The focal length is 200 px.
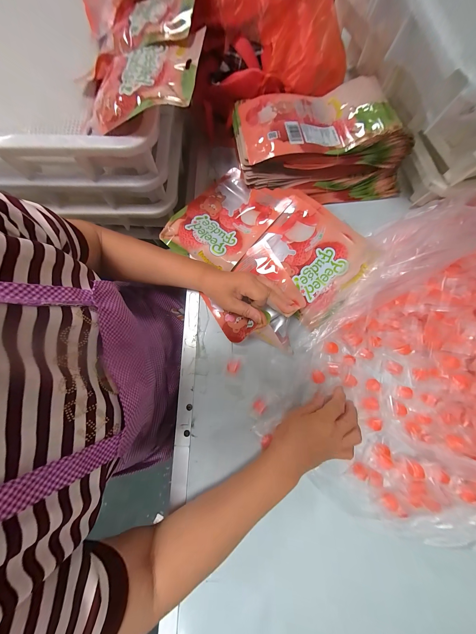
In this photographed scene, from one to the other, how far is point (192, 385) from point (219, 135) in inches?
20.42

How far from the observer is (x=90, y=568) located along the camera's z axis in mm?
185

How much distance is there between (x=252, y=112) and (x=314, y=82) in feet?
0.457

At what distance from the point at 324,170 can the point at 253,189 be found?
0.440 feet

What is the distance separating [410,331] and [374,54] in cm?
51.6

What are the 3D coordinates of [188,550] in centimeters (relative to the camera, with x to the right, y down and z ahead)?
(-5.6, 26.4, 23.1)

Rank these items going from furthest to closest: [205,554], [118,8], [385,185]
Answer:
[385,185], [118,8], [205,554]

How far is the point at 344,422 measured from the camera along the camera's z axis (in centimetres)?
29.0

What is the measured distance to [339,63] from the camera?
36.7cm

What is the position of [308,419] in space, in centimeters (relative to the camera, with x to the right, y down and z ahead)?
(10.0, 14.5, 28.9)

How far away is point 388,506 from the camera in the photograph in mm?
295

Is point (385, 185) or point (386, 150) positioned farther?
point (385, 185)

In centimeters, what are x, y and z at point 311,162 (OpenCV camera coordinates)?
(13.0, -27.5, 36.3)

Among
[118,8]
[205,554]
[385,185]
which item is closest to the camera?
[205,554]

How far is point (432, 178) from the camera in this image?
36.4cm

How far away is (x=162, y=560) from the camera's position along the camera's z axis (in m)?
0.227

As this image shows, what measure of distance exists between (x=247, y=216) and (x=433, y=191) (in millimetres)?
342

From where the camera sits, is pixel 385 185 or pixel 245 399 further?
pixel 385 185

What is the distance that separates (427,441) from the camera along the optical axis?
12.52 inches

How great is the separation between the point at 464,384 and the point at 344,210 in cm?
37.5

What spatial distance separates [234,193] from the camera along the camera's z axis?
408 mm

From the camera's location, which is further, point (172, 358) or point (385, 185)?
point (385, 185)

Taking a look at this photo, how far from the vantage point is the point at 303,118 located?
1.188 feet
